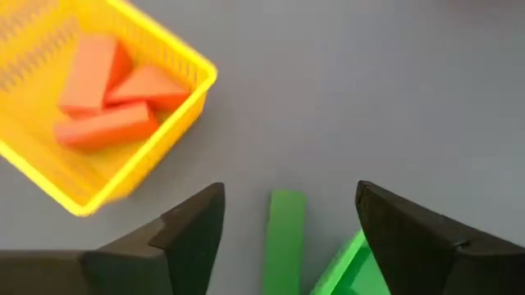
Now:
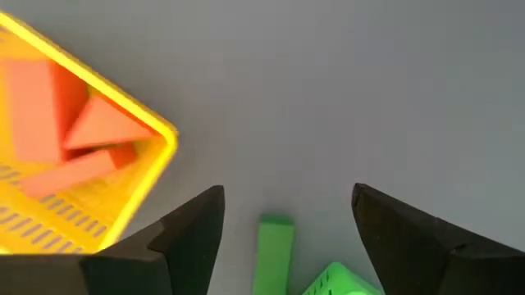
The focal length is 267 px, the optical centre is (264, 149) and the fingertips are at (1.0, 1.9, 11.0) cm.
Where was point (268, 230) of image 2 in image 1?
[279, 200]
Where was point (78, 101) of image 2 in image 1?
[125, 70]
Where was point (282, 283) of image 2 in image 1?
[296, 256]
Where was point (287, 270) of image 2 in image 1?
[301, 240]
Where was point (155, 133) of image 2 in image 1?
[191, 91]
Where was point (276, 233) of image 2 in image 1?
[287, 204]
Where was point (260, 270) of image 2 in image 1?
[272, 241]
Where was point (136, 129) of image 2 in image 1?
[176, 89]
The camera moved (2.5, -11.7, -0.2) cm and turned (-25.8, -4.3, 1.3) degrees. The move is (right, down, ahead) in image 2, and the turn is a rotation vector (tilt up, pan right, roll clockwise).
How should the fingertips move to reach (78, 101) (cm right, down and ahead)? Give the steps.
In image 1: (125, 70)
Lens distortion: small
With the camera's turn undone = (125, 70) rotated by (25.8, 4.3, -1.3) degrees = (111, -82)
Disparity in y = -82 - 101 = -183 px
Pixels from centre = -82 - 149 = -231 px
Depth = (focal length * move down - pixels from centre * move ahead) / disparity = (267 * (-11.7) - (-231) * (-0.2)) / (-183) = (-3123.9 - 46.2) / (-183) = -3170.1 / (-183) = 17.3 cm
Right of the camera ~ -12.3 cm
Down from the camera ~ -3.2 cm
From the fingertips = (right, down, depth) - fingertips = (-12.3, -3.2, 17.3) - (1.0, 1.9, 11.0) = (-13.3, -5.1, 6.3) cm
Between the fingers? no
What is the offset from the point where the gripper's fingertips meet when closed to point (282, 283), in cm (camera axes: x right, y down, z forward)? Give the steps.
In image 1: (296, 256)
Lens distortion: small
With the camera's turn undone = (296, 256) rotated by (25.8, 4.3, -1.3) degrees = (315, 130)
Disparity in y = 130 - 283 = -153 px
Pixels from centre = 130 - 149 = -19 px
Depth = (focal length * move down - pixels from centre * move ahead) / disparity = (267 * (-11.7) - (-19) * (-0.2)) / (-153) = (-3123.9 - 3.8) / (-153) = -3127.7 / (-153) = 20.4 cm
Right of the camera = (x - centre x) * depth / focal length = (282 - 264) * 20.4 / 267 = 1.4 cm
Down from the camera = (y - centre y) * depth / focal length = (283 - 149) * 20.4 / 267 = 10.2 cm
From the fingertips = (right, down, depth) - fingertips = (1.4, 10.2, 20.4) - (1.0, 1.9, 11.0) = (0.4, 8.3, 9.4) cm
Between the fingers? no
